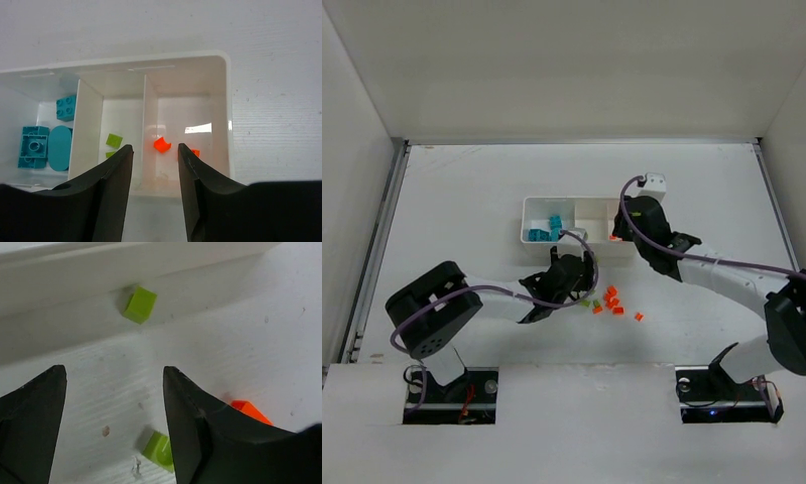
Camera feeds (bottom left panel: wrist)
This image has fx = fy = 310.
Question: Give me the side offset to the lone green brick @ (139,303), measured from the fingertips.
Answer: 11 mm right

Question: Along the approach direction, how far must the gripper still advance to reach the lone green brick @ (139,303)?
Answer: 43 mm

